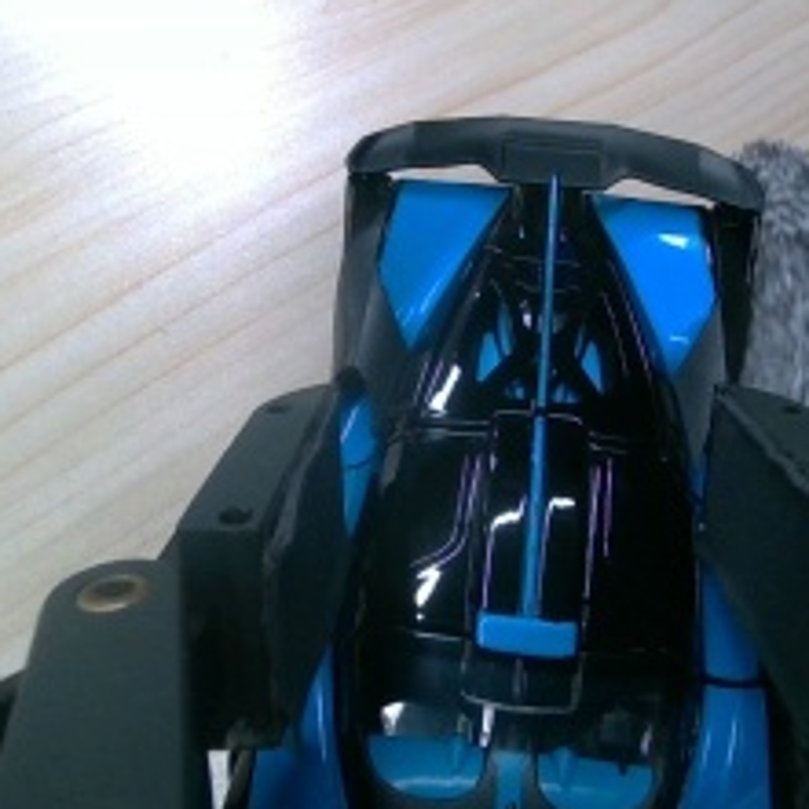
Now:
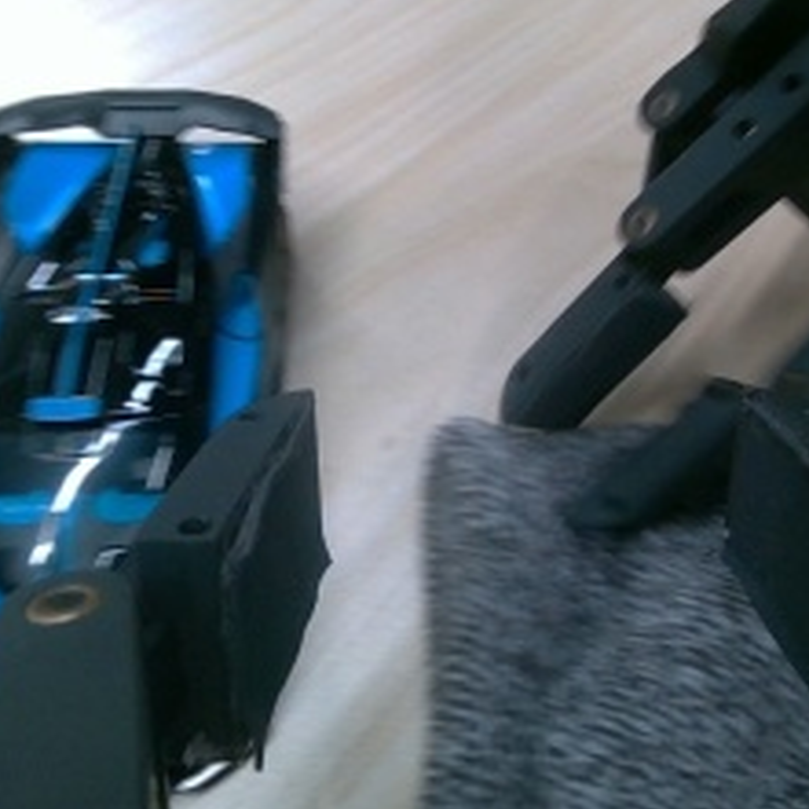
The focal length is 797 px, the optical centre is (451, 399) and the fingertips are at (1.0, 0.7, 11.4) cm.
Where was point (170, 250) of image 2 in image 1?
[608, 364]
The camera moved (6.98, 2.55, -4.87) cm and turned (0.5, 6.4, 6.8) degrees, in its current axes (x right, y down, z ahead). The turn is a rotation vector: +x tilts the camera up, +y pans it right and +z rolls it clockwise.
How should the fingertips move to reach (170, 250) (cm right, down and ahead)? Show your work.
Same point in image 1: (608, 364)
Lens distortion: small
With the camera's turn undone = (608, 364) rotated by (-0.5, -6.4, -6.8) degrees = (513, 359)
Parallax in x = 513 - 170 = 343 px
Pixels from centre = 513 - 451 = 62 px
Depth = (focal length · move right - pixels from centre · move ahead) / parallax = (797 · 6.98 - 62 · (-4.87)) / 343 = (5563.06 - (-301.94)) / 343 = 5865 / 343 = 17.1 cm
Right of the camera = (x - centre x) · depth / focal length = (170 - 451) · 17.1 / 797 = -6.0 cm
Down from the camera = (y - centre y) · depth / focal length = (250 - 399) · 17.1 / 797 = -3.2 cm
From the fingertips = (right, down, depth) - fingertips = (-6.0, -3.2, 17.1) - (1.0, 0.7, 11.4) = (-7.0, -3.9, 5.7) cm
Between the fingers? no
